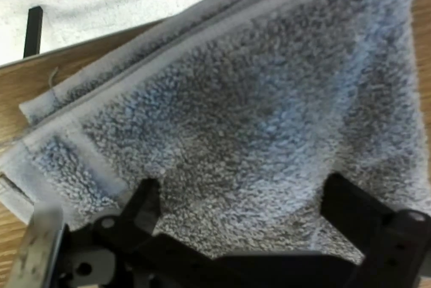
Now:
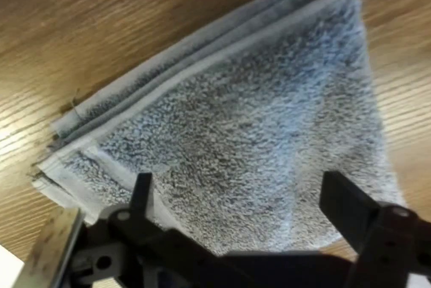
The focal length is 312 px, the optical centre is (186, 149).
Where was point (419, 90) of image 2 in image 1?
hidden
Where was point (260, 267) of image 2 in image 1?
on the gripper
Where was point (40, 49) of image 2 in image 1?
out of view
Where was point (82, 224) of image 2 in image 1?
on the gripper
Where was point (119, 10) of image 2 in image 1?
out of view
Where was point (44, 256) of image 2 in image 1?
on the gripper
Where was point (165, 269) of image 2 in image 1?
on the gripper
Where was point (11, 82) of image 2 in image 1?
out of view
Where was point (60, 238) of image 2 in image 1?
on the gripper
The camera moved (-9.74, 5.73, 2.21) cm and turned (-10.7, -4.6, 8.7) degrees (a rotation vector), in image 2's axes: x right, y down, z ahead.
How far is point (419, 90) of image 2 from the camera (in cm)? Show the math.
Same point in image 1: hidden, so can't triangulate
Depth ≈ 16.3 cm
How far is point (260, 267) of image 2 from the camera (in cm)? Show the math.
Same point in image 1: it moves with the camera, so can't triangulate
Depth ≈ 8.9 cm
